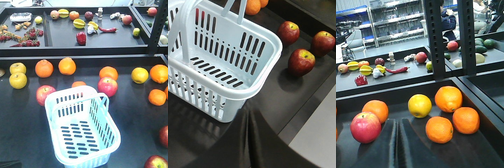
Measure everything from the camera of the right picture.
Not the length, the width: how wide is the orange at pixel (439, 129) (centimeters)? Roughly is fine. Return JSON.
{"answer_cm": 7}
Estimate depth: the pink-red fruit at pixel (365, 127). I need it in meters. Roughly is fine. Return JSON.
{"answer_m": 0.57}
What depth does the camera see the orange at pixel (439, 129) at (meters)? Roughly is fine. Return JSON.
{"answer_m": 0.51}
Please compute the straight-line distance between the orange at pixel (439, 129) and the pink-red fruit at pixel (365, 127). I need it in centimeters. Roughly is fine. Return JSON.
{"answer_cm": 22}
